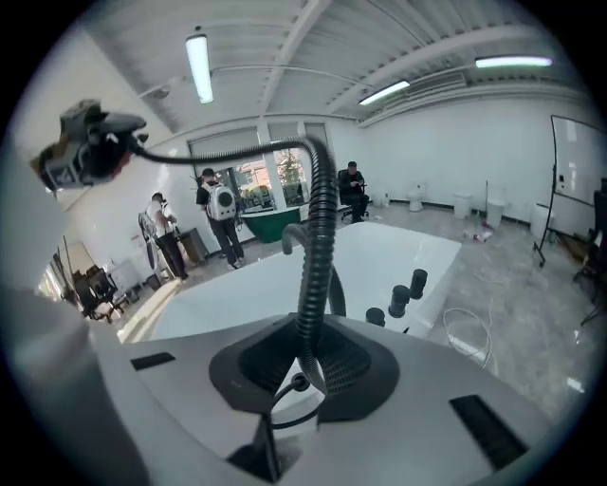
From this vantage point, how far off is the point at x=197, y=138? about 211.2 cm
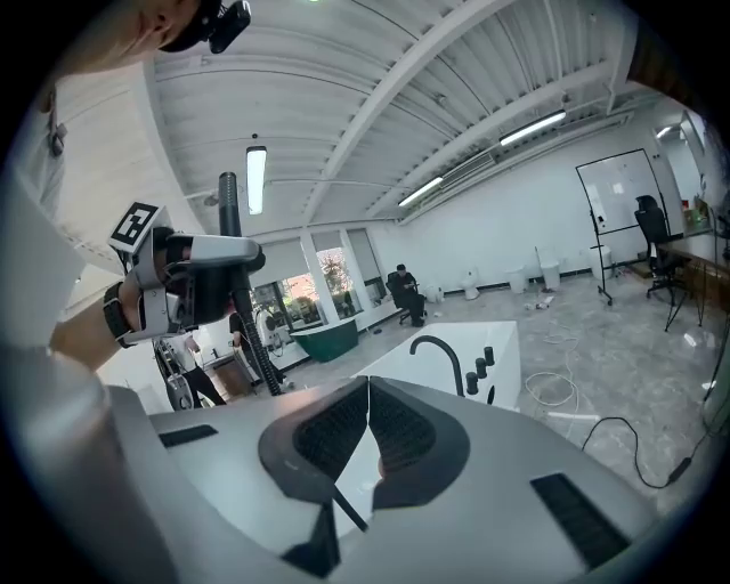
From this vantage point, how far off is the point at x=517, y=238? about 293.3 cm
